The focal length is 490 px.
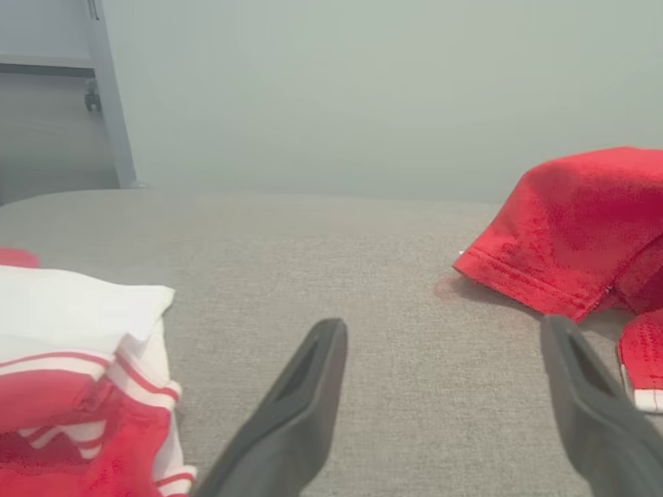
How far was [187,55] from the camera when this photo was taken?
0.74 metres

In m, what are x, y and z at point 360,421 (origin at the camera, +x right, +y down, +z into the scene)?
(0.014, 0.082, 0.234)

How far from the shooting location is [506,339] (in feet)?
0.90

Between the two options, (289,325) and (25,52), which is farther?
(25,52)

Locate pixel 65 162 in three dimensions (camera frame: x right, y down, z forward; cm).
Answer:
(-77.4, -25.4, 166.5)

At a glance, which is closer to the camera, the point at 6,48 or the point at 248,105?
the point at 248,105

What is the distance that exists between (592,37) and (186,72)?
57.7cm

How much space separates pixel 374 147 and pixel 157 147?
0.32 m

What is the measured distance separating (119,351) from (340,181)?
58.8cm

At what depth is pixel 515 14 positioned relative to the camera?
0.65 meters

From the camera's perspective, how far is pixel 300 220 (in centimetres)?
43.3

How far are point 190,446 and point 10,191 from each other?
4.960ft

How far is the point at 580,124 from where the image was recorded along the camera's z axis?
707 millimetres

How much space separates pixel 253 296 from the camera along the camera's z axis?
0.33m

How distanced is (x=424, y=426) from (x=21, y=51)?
2766 millimetres

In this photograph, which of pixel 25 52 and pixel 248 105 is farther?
pixel 25 52

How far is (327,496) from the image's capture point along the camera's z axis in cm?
20.5

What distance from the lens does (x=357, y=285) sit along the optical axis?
332 mm

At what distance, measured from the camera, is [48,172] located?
160.7 cm

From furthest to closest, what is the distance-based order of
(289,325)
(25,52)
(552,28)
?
1. (25,52)
2. (552,28)
3. (289,325)

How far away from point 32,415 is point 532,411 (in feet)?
0.68

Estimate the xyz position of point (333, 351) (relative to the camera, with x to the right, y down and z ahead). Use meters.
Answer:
(0.001, 0.020, 0.097)

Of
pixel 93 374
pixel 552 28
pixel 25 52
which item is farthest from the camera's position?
pixel 25 52
